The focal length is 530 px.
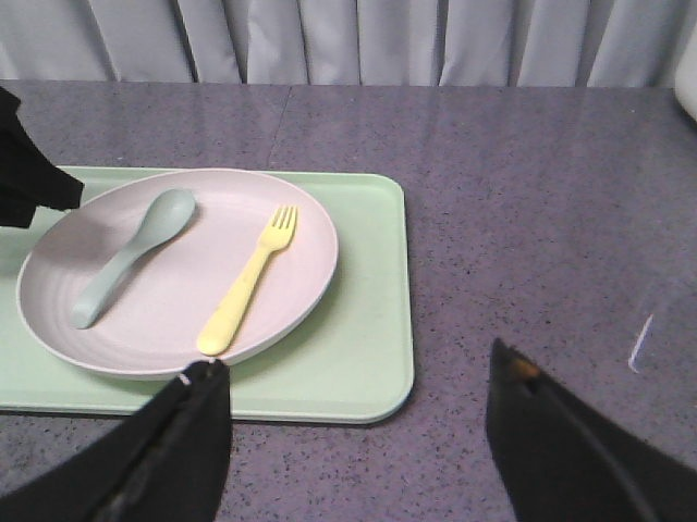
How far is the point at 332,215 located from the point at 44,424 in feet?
0.869

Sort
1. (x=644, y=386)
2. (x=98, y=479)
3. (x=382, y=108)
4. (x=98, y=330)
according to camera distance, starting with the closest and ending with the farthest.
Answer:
(x=98, y=479)
(x=644, y=386)
(x=98, y=330)
(x=382, y=108)

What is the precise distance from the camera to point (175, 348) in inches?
14.26

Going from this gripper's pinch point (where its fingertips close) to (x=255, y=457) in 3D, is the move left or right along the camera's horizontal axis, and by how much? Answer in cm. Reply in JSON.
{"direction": "left", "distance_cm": 5.4}

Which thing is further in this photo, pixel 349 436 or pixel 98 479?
pixel 349 436

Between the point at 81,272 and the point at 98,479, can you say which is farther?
the point at 81,272

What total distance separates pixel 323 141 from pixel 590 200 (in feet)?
0.897

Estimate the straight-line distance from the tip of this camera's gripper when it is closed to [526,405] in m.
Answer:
0.037

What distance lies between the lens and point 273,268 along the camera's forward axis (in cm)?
42.3

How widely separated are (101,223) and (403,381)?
0.281 metres

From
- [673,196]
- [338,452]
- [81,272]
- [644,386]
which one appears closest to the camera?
[338,452]

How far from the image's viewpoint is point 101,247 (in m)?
0.437

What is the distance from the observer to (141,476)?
7.3 centimetres

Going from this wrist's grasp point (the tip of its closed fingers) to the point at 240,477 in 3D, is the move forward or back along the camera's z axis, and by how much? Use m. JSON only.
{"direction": "forward", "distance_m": 0.179}

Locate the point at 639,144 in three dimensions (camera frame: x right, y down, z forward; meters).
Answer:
(0.311, -0.110, 0.572)

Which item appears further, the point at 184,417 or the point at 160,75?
the point at 160,75

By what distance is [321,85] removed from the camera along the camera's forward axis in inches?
27.46

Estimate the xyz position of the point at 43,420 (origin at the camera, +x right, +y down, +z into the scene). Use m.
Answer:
(-0.182, 0.104, 0.325)

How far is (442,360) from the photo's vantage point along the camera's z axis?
1.161ft

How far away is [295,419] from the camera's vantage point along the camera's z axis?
31.7cm

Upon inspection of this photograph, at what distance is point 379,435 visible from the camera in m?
0.314

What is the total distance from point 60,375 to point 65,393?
0.016 metres

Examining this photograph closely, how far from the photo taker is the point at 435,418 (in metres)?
0.322

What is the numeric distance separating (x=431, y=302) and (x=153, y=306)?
0.669 feet

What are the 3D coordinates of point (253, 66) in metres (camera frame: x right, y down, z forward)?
(-0.120, -0.237, 0.703)

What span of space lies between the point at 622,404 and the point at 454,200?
22.8 cm

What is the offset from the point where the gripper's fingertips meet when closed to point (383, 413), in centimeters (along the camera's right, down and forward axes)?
(1.9, 6.4, 19.4)
